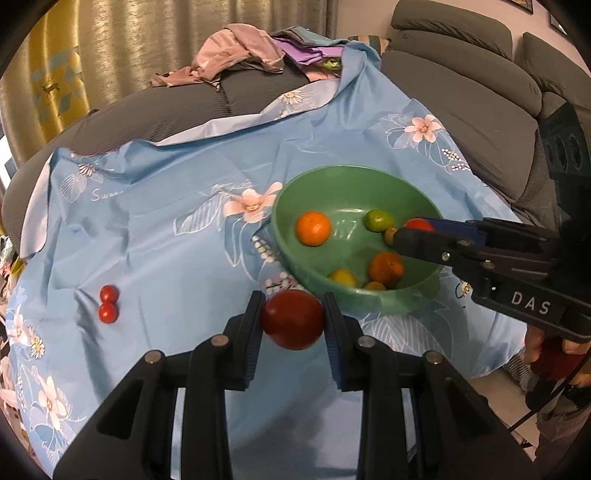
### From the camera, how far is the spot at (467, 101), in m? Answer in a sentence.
The estimated depth of the spot at (467, 101) from the camera is 0.475 metres.

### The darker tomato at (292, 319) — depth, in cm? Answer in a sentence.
The range from the camera to the darker tomato at (292, 319) is 9.6 centimetres.

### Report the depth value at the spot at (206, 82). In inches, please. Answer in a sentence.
The camera is separated from the spot at (206, 82) by 18.2 inches.

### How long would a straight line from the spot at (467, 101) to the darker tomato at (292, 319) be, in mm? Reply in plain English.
Straight-line distance, the spot at (467, 101) to the darker tomato at (292, 319): 844 millimetres.

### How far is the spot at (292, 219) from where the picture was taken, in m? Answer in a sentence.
The camera sees the spot at (292, 219) at a depth of 0.287 metres.

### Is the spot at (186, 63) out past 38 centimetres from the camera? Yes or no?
Yes

